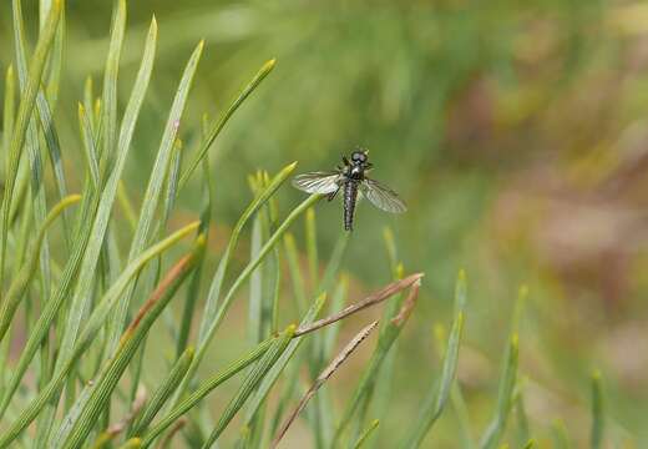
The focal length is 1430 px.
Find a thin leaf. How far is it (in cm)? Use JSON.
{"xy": [155, 188], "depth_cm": 14.8}
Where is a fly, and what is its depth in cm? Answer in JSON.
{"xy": [352, 186], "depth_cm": 19.0}
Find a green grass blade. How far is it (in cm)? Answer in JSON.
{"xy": [109, 186], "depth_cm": 14.9}
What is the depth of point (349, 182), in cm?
19.1
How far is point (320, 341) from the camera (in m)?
0.179
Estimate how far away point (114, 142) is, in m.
0.151
